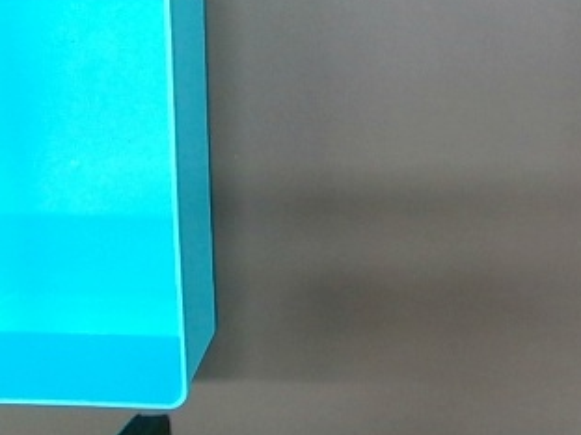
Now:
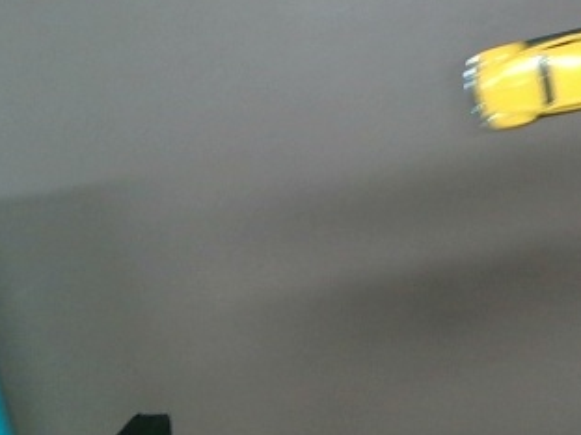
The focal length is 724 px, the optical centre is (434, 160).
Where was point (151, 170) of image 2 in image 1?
out of view
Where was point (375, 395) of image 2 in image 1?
[507, 191]
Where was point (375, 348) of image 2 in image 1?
[517, 155]
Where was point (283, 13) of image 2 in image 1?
out of view
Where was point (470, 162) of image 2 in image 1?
out of view
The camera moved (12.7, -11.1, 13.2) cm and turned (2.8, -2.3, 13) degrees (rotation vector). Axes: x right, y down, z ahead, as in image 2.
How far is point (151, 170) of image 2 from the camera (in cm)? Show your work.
Match in image 1: out of view, so can't triangulate
Depth by eye ~ 43.3 cm
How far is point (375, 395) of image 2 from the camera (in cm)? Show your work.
Match in image 1: (507, 191)
Lens distortion: small
Without the rotation = (507, 191) rotated by (-2.8, 2.3, -13) degrees = (546, 206)
Disparity in y = 206 - 395 = -189 px
Pixels from centre = 206 - 160 = 46 px
Depth = (focal length * move down - pixels from centre * move ahead) / disparity = (724 * (-11.1) - 46 * 13.2) / (-189) = (-8036.4 - 607.2) / (-189) = -8643.6 / (-189) = 45.7 cm
